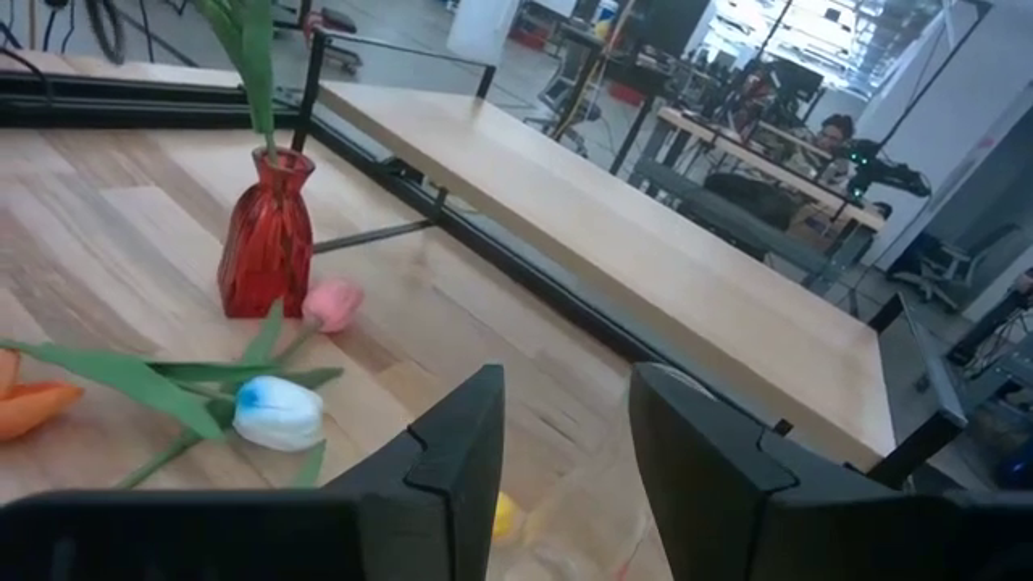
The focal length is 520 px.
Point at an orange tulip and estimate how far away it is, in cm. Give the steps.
Pixel: (34, 402)
Edge pixels: (23, 384), (44, 420)
Apparent span = sqrt((44 - 23)^2 + (420 - 384)^2) = 42 px
Real span ≈ 1.9 cm
Distance from the camera = focal length * real span / apparent span = 520 * 1.9 / 42 = 23.5 cm
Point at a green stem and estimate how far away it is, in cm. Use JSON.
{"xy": [188, 438], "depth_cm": 26.7}
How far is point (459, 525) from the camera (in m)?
0.06
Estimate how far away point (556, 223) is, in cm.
31.1
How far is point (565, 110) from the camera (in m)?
3.40
